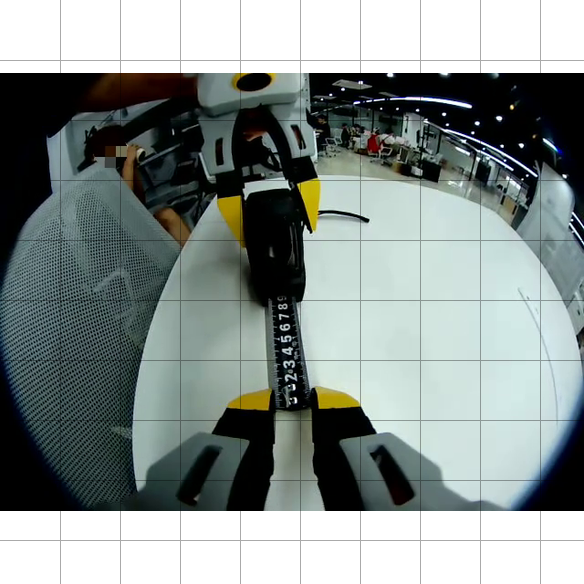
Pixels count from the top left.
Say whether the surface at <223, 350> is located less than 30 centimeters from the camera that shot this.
yep
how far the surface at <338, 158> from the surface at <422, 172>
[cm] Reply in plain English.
The surface at <338, 158> and the surface at <422, 172> sit about 191.6 centimeters from each other.
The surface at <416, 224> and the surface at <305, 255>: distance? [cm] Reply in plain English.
The distance from the surface at <416, 224> to the surface at <305, 255> is 22.1 centimeters.
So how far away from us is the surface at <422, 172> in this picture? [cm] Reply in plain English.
From the lens, the surface at <422, 172> is about 282.3 centimeters away.
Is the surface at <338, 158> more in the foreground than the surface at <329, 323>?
nope
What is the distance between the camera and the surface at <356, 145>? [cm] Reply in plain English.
Along the camera's viewing axis, the surface at <356, 145> is 362.8 centimeters out.
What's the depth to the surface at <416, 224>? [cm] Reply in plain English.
The distance from the camera to the surface at <416, 224> comes out to 27.0 centimeters.
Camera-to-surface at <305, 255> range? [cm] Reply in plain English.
The estimated depth of the surface at <305, 255> from the camera is 21.7 centimeters.
